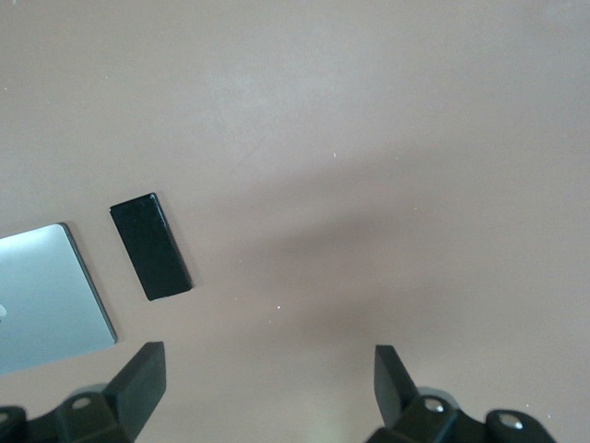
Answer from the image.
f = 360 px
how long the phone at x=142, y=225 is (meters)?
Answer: 0.156 m
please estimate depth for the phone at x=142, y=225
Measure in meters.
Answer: 0.528 m
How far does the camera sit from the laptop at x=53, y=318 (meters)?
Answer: 0.561 m
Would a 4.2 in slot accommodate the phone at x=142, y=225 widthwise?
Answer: yes
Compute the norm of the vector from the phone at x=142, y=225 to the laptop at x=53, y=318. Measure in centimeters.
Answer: 21.8 cm
